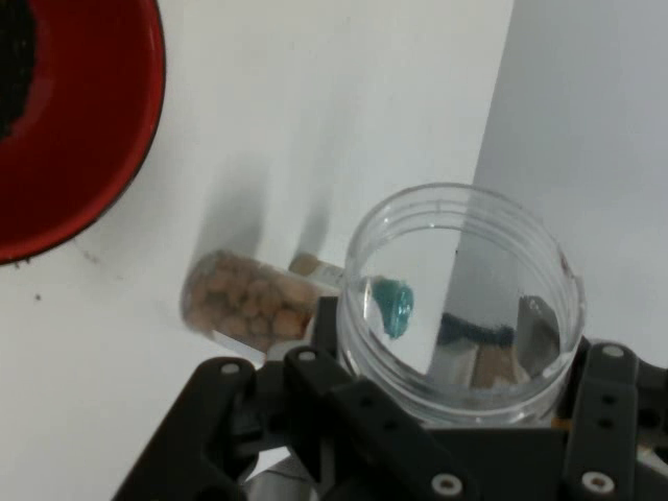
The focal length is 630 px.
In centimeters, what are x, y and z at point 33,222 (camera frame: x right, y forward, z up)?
(-12.7, 26.9, 1.1)

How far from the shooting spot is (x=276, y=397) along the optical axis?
14.0 cm

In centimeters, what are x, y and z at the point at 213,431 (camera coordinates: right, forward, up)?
(-2.2, 11.6, -3.3)

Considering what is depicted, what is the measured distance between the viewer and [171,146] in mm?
389

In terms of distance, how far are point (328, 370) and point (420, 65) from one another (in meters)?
0.54

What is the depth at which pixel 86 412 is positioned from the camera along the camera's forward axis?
0.39 m

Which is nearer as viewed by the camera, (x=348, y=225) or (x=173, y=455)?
(x=173, y=455)

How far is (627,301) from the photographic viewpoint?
108.3cm

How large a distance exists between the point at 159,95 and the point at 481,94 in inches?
21.74

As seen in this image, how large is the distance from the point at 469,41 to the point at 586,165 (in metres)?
0.45

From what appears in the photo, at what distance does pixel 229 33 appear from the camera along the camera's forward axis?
40.4 centimetres

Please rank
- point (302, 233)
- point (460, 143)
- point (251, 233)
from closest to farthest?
point (251, 233) → point (302, 233) → point (460, 143)

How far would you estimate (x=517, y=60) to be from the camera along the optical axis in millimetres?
1056

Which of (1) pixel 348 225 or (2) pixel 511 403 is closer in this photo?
(2) pixel 511 403

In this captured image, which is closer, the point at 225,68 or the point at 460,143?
the point at 225,68

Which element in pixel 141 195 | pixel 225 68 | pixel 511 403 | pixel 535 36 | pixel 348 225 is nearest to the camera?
pixel 511 403

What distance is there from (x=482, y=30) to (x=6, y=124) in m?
0.57

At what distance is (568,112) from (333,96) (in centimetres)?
65.1

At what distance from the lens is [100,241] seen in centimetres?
36.4

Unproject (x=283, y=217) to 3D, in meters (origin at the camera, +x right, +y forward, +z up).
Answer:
(-0.041, 0.502, 0.026)

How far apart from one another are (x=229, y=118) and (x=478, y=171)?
0.83 m

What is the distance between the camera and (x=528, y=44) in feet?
3.39

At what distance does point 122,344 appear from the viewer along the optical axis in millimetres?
399
